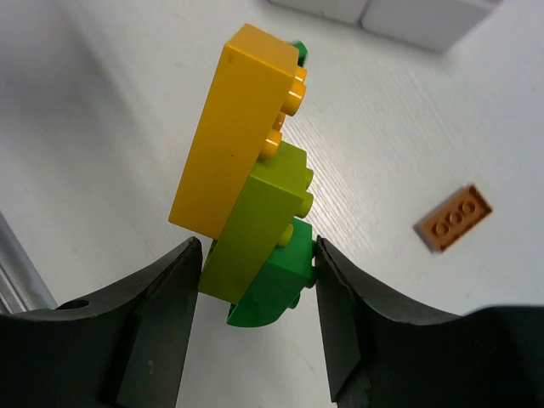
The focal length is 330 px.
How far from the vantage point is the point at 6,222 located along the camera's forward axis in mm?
291

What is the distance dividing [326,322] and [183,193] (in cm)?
6.9

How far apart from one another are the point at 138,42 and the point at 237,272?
0.909 feet

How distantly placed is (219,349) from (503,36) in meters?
0.404

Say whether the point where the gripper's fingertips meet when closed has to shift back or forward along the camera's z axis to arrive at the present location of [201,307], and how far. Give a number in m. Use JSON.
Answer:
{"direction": "forward", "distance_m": 0.145}

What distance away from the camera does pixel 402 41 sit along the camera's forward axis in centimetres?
31.8

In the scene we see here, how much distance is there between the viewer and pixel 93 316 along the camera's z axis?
0.204 ft

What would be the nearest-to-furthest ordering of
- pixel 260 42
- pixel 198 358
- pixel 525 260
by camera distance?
1. pixel 260 42
2. pixel 198 358
3. pixel 525 260

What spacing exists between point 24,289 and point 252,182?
29.2 centimetres

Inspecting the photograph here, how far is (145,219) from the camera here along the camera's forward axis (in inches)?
11.70

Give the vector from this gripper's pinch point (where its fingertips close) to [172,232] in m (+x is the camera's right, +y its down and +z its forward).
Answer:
(-0.083, 0.004, 0.148)

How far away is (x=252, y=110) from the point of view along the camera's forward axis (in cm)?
9.1

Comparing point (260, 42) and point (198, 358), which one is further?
point (198, 358)

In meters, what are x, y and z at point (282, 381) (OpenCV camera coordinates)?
(0.009, 0.153, 0.293)

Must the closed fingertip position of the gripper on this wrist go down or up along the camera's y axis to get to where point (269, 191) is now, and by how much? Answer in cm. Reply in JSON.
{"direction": "up", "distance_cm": 2.2}

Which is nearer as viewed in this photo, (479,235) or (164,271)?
(164,271)

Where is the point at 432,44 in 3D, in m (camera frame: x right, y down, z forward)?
(0.150, -0.154, 0.309)

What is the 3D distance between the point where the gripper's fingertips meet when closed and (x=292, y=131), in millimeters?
184

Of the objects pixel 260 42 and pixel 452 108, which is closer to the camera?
pixel 260 42

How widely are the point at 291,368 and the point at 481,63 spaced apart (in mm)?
342

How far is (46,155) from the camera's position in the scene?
297 mm

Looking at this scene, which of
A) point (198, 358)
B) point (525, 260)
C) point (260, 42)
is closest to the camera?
point (260, 42)

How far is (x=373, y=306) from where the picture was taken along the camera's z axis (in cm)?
7.7

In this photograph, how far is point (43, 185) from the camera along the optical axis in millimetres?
295

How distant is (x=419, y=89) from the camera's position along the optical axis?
1.041ft

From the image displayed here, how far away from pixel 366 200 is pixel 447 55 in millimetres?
165

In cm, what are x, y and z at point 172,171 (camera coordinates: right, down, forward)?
(-9.0, -3.4, 30.1)
